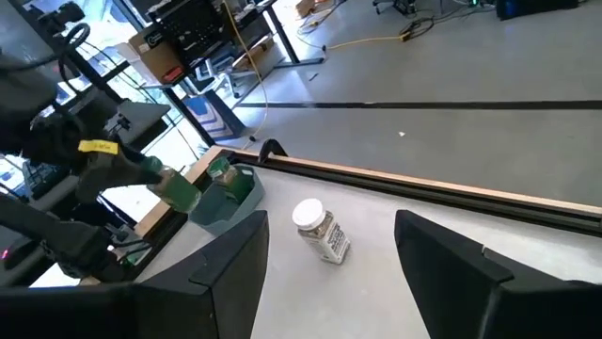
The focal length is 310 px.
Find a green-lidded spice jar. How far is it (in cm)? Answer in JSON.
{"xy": [237, 183], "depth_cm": 62.7}
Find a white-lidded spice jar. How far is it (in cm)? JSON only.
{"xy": [318, 229], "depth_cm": 40.8}
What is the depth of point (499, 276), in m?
0.061
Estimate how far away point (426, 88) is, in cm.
221.8
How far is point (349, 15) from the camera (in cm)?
411.9
